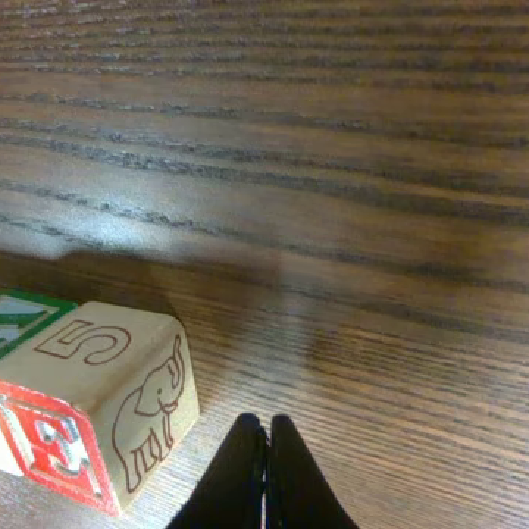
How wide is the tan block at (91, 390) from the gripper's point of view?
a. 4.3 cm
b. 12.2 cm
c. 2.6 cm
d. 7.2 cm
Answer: a
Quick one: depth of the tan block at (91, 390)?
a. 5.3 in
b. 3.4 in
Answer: b
